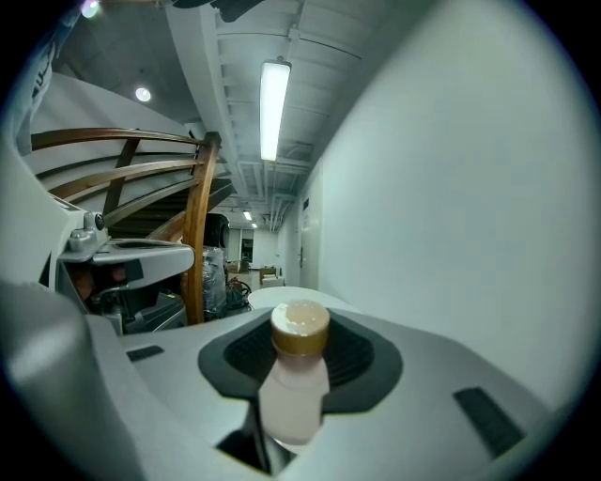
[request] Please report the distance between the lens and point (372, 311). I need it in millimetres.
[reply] 547 mm
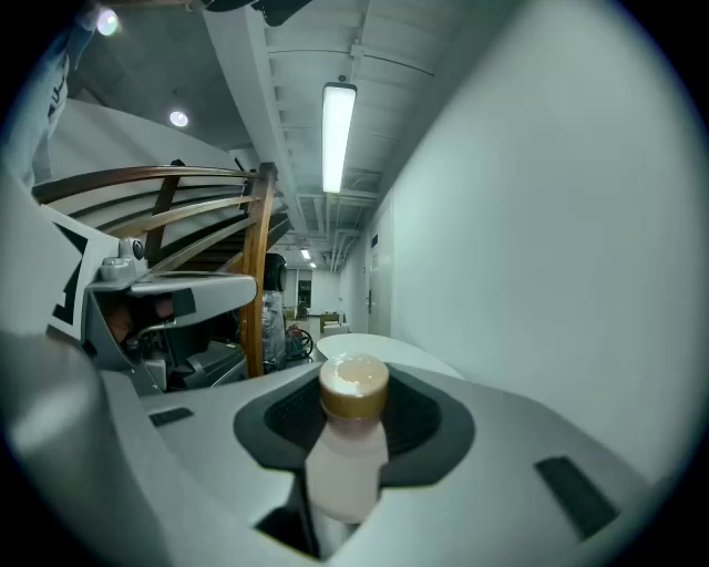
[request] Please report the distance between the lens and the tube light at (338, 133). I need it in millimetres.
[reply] 833 mm
